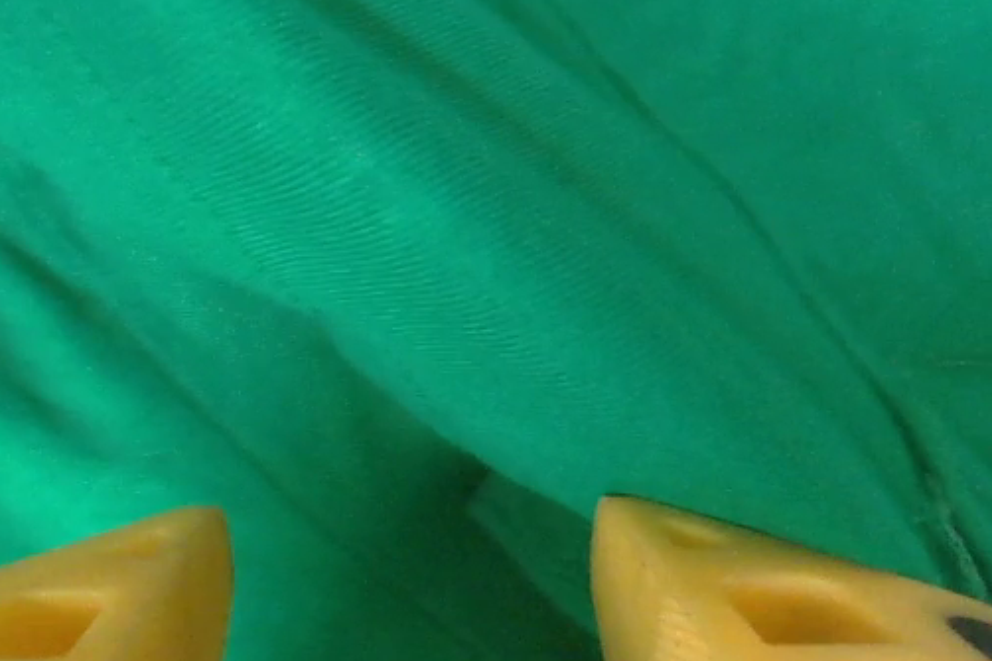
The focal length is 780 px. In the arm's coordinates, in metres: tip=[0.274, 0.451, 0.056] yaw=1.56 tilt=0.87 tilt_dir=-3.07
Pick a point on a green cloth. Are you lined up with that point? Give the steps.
Green cloth: pixel (395, 168)
Going straight down, the gripper lands at: (429, 556)
Error right in the picture ~ 0.000 m
Error up in the picture ~ 0.046 m
Picture right, in the arm's axes = (cos(yaw), sin(yaw)) = (cos(1.56), sin(1.56)) = (0.011, 1.000)
Picture up, in the arm's axes = (-sin(yaw), cos(yaw)) = (-1.000, 0.011)
Move = error right * picture right + error up * picture up = 0.000 * (0.011, 1.000) + 0.046 * (-1.000, 0.011) = (-0.046, 0.001) m
Goal = tip + move = (0.274, 0.451) + (-0.046, 0.001) = (0.228, 0.452) m
Length of the move = sqrt((-0.046)**2 + 0.001**2) = 0.046 m
Lined up (within 0.02 m)? 0.046 >= 0.02, so no
